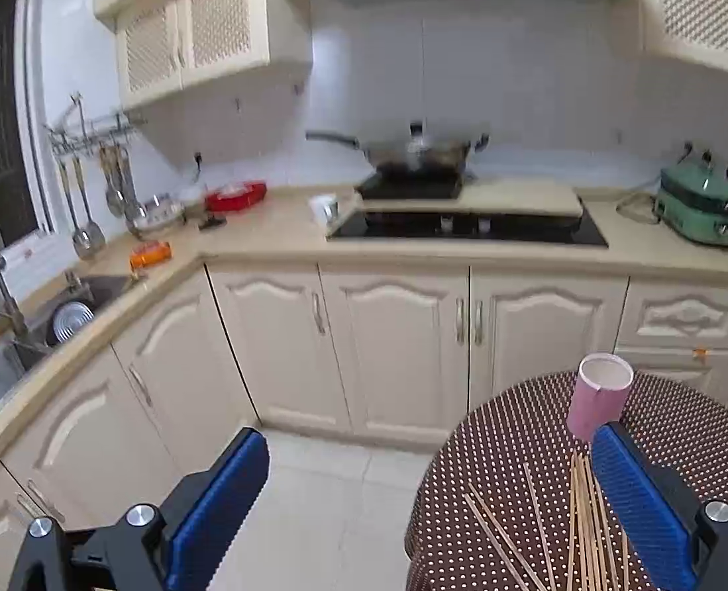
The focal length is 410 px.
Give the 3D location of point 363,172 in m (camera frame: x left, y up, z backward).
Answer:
(0.011, 0.473, -1.527)

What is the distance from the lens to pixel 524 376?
1063 mm

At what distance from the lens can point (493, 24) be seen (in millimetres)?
1113

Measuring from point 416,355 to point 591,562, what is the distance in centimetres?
82.0

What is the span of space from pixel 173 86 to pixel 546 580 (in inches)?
65.96

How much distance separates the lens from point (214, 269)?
3.970 ft

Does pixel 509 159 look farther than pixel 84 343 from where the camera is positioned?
Yes

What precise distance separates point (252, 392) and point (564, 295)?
1.118m

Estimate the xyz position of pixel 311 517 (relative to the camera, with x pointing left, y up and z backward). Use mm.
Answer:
(194, -713, -1187)

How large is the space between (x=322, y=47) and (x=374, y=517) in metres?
1.642

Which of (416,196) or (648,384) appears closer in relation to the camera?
(648,384)

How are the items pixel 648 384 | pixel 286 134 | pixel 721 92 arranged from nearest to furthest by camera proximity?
1. pixel 648 384
2. pixel 721 92
3. pixel 286 134

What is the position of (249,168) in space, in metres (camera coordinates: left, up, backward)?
(0.505, 0.544, -1.662)

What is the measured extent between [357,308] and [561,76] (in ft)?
3.360

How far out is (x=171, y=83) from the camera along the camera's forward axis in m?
1.234

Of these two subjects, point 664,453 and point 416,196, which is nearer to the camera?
point 664,453

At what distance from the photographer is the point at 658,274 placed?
0.795 metres

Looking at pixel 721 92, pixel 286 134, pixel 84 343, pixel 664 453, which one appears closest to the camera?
pixel 664 453

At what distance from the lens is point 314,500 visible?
1242 millimetres

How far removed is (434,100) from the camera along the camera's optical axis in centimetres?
130.8

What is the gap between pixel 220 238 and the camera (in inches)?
50.60

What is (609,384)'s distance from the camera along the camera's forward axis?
0.500 meters

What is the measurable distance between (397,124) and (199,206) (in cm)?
86.4
